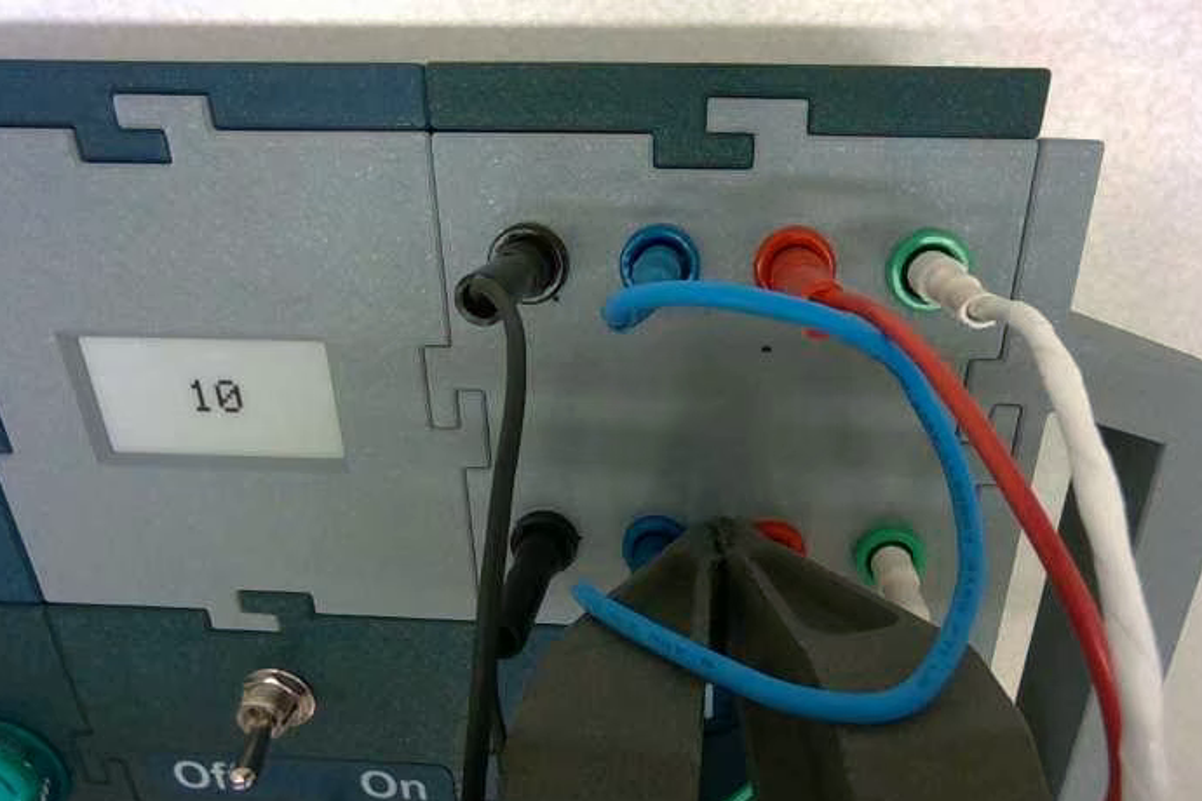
1. Would rotating the camera to the left push the green knob further from the centre of view? Return JSON.
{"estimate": "no"}
2. With x increasing rightward, is the step dx from the green knob to the image centre positive? Return JSON.
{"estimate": "yes"}
